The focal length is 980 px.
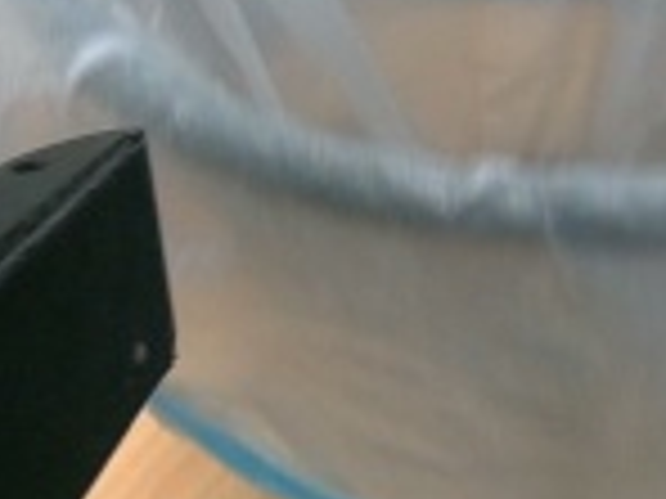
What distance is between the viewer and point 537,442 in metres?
0.175

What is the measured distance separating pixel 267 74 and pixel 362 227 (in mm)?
162

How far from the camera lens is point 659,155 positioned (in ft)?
1.252

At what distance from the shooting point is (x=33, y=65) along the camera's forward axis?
0.158m

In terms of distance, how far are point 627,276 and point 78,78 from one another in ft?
0.277

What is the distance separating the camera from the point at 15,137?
168 mm

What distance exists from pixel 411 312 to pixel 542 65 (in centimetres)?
23.8

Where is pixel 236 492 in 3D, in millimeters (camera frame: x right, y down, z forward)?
(-34, 94, 404)

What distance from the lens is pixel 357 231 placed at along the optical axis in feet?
0.444

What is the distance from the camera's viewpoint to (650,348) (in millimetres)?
138

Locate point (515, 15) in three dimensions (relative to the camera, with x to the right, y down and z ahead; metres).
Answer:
(0.066, -0.086, 0.348)

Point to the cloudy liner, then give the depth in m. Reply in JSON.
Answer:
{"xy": [596, 51], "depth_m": 0.353}

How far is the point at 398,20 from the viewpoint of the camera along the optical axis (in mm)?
337

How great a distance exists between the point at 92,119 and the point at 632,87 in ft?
0.851

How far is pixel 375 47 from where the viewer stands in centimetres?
33.7
